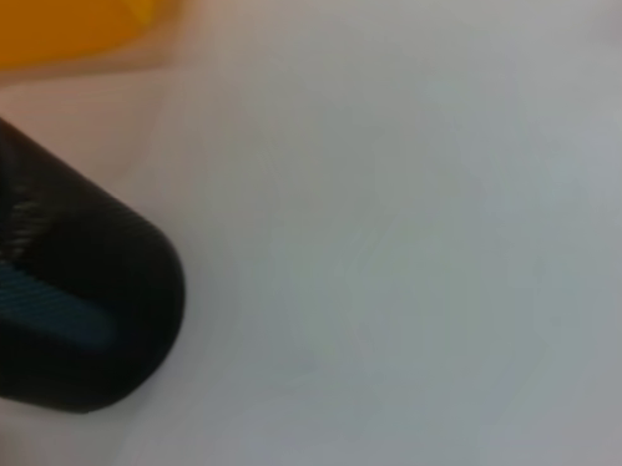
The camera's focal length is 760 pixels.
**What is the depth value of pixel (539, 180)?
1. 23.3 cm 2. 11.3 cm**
1. 23.3 cm

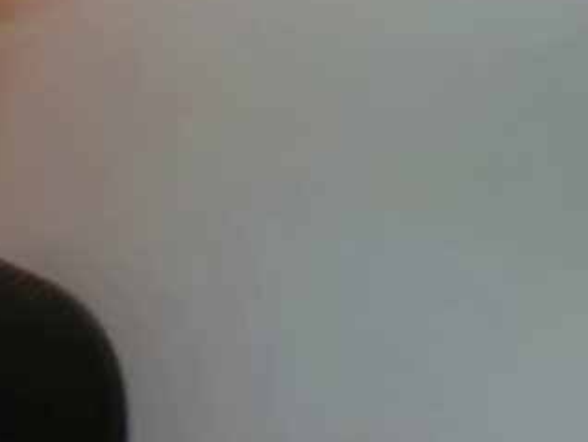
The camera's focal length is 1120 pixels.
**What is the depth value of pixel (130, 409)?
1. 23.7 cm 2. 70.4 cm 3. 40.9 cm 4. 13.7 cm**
1. 23.7 cm

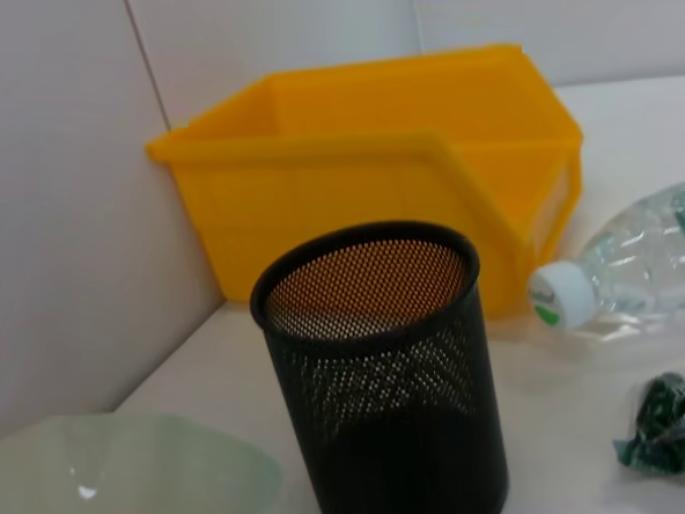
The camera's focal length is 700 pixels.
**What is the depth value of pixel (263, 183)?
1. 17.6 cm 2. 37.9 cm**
2. 37.9 cm

